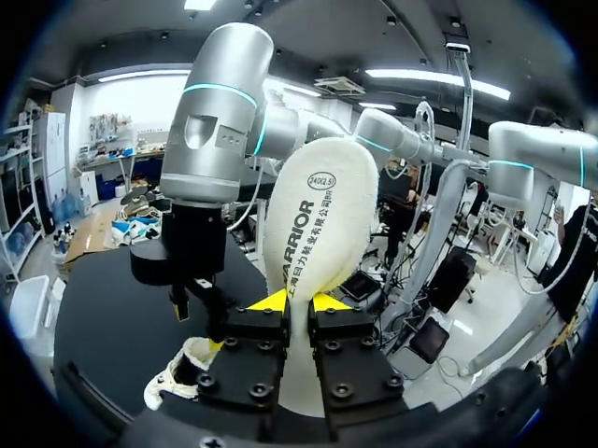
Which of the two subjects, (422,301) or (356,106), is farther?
(356,106)

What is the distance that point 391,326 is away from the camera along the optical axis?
39.40 inches

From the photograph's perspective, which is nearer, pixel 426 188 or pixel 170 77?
pixel 426 188

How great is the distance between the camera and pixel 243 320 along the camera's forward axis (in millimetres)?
73

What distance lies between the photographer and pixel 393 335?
3.181 ft

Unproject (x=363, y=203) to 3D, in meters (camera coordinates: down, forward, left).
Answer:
(-0.008, 0.103, -0.034)

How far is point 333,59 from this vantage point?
338.4 cm

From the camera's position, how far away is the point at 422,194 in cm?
89.0

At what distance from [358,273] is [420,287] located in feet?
1.480

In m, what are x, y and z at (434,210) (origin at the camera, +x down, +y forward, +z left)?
(-0.039, 0.718, -0.578)

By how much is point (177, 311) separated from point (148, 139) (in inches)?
175.71

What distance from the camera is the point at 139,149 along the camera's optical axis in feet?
9.214

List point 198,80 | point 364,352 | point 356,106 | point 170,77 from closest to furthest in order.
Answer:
point 364,352 → point 198,80 → point 170,77 → point 356,106

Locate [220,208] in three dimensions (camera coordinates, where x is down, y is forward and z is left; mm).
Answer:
(-12, 202, 88)

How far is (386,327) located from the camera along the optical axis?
100.4 centimetres

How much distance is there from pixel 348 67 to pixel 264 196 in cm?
432.3

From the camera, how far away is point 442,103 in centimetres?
323.2

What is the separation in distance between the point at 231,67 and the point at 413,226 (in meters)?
1.065

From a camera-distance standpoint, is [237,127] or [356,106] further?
[356,106]

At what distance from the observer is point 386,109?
487.3cm

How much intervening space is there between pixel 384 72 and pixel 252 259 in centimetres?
355.3

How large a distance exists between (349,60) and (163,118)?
428.7cm

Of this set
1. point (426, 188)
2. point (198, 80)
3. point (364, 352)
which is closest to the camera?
point (364, 352)
